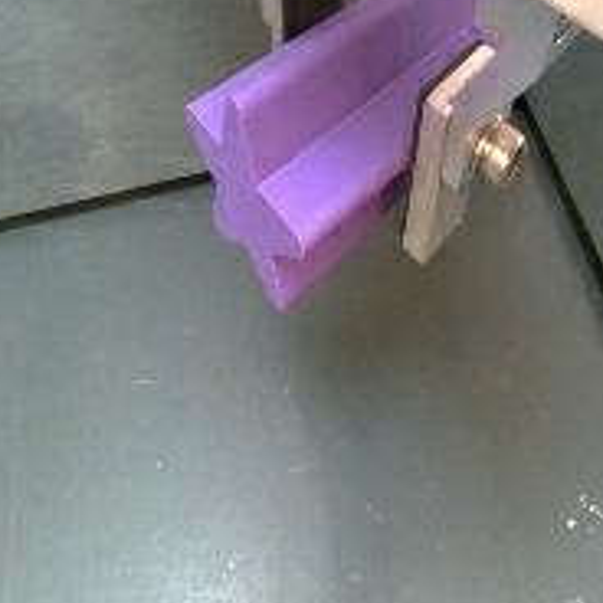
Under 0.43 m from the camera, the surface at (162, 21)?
yep
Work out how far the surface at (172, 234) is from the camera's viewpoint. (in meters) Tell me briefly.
The surface at (172, 234) sits 0.24 m from the camera.
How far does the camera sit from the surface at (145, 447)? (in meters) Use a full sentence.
The picture puts the surface at (145, 447) at a depth of 0.20 m.
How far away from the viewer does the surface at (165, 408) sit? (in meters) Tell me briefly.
The depth of the surface at (165, 408) is 0.21 m.
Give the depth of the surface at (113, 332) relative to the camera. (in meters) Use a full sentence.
The camera sees the surface at (113, 332) at a depth of 0.22 m.
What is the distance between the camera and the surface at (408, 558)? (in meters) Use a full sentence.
From where the picture was taken, the surface at (408, 558) is about 0.19 m away.
